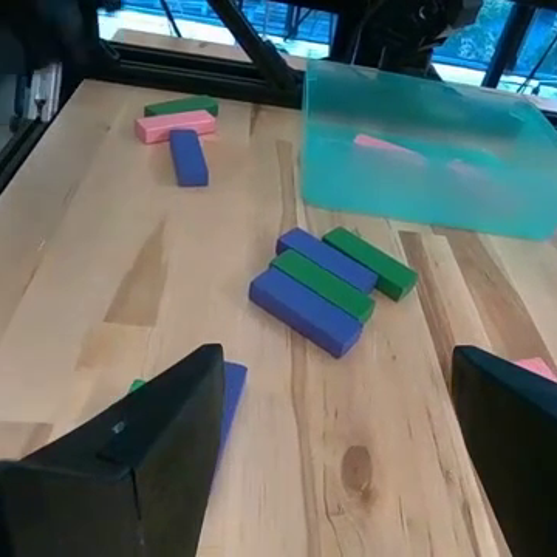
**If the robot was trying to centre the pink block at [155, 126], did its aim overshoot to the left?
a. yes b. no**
b. no

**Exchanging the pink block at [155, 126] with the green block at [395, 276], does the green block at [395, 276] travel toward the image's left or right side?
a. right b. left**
b. left

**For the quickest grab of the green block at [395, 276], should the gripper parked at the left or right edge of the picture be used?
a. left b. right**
b. right

